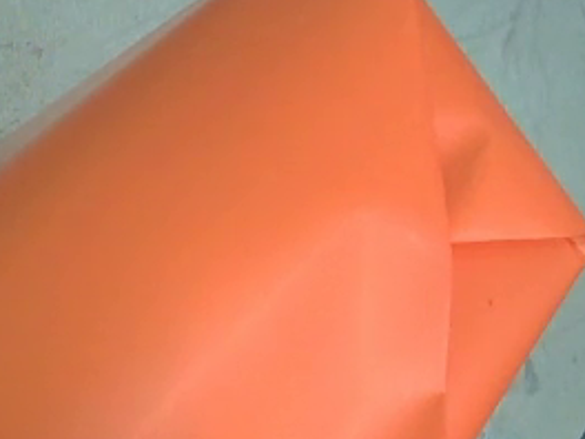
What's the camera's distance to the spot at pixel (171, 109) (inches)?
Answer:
About 4 in
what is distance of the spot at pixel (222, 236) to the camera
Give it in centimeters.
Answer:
About 9 cm
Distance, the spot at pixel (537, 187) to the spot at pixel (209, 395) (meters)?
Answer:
About 0.06 m
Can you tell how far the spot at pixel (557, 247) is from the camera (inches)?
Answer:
About 5 in
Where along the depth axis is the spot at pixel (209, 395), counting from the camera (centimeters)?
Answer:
About 9 cm
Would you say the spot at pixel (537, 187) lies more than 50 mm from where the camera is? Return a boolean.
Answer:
True
